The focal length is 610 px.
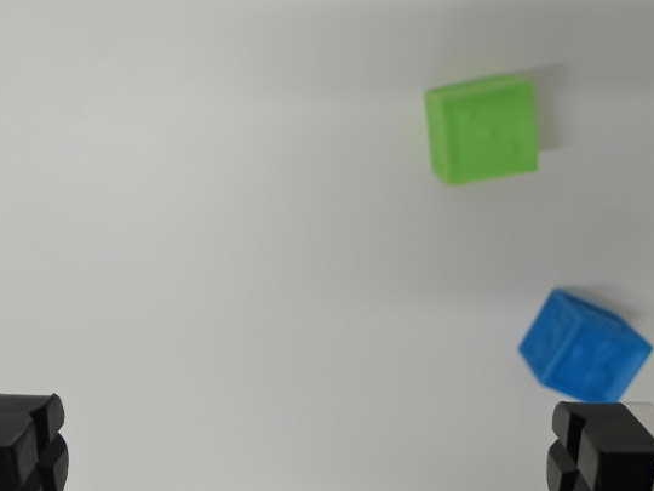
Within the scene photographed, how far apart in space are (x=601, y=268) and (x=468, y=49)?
18.2 cm

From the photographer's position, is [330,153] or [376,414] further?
[376,414]

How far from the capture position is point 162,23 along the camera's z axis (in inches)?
15.64

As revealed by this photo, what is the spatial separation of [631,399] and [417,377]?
163mm

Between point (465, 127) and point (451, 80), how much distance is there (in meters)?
0.057

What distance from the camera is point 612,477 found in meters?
0.091

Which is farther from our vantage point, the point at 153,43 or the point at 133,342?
the point at 133,342

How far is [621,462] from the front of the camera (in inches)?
3.55

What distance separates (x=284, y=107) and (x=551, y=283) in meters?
0.227

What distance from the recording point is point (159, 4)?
0.394m

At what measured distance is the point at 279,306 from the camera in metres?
0.451

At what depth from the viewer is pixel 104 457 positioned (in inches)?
19.17

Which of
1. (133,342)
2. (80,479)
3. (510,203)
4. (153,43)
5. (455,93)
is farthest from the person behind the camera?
(80,479)

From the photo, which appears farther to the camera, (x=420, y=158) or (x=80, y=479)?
(x=80, y=479)

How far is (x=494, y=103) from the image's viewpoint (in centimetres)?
36.1

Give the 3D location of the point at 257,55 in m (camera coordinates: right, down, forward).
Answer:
(-0.045, -0.124, 0.402)

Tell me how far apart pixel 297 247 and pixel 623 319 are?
0.796 feet

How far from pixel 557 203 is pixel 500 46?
113mm

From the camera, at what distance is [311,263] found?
44.1cm

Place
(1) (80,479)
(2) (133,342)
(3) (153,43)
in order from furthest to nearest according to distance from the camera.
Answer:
(1) (80,479) → (2) (133,342) → (3) (153,43)

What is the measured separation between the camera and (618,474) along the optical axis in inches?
3.56

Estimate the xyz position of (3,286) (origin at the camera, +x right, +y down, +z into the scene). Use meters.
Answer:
(-0.236, 0.030, 0.448)

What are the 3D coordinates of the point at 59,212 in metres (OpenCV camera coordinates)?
(-0.188, -0.023, 0.432)
